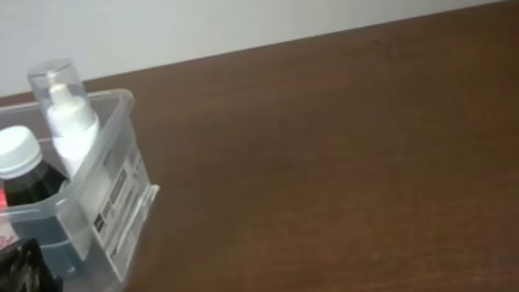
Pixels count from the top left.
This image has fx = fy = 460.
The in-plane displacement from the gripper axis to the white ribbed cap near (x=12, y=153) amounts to 161 mm left and 83 mm down.
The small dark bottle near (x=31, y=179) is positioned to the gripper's left.
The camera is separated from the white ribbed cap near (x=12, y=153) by 288 mm.
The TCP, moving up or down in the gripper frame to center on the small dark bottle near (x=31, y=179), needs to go 102 mm down.
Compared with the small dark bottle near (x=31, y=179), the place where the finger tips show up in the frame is lower.
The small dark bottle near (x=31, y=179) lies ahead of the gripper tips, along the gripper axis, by 174 mm.
